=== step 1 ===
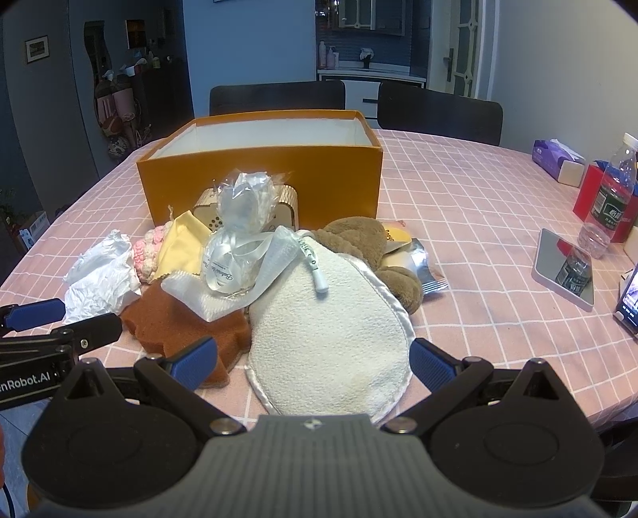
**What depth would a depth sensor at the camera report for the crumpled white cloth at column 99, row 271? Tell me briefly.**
Roughly 24 cm from the viewpoint.

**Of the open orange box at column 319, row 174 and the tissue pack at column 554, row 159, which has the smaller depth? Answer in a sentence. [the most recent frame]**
The open orange box is closer to the camera.

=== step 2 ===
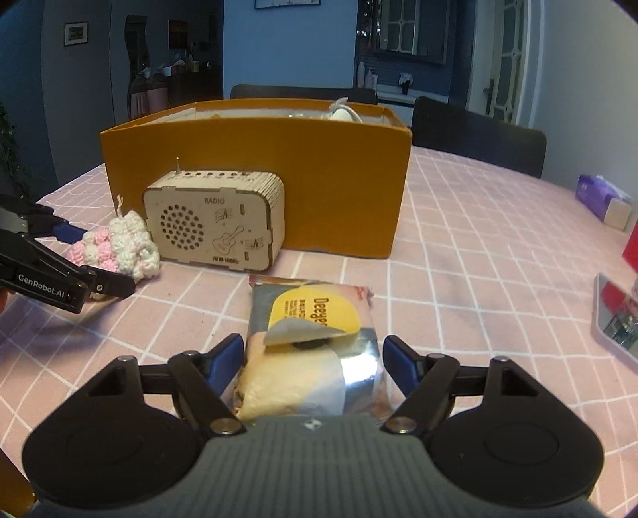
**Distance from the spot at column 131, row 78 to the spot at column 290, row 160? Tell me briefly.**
Approximately 295 cm.

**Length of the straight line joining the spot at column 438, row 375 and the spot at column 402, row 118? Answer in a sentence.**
The distance is about 201 cm.

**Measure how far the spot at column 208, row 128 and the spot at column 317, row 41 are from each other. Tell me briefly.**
Around 181 cm, point to point.

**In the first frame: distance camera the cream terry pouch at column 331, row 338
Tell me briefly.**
Approximately 20 cm.

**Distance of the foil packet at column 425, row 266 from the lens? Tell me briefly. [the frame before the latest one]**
About 27 cm from the camera.

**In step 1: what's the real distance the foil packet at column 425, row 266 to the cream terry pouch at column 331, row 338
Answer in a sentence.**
My estimate is 13 cm.

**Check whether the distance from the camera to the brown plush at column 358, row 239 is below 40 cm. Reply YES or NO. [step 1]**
YES

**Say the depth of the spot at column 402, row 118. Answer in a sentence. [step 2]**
It's 172 cm away.

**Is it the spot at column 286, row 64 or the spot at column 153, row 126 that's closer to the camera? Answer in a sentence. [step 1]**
The nearer one is the spot at column 286, row 64.

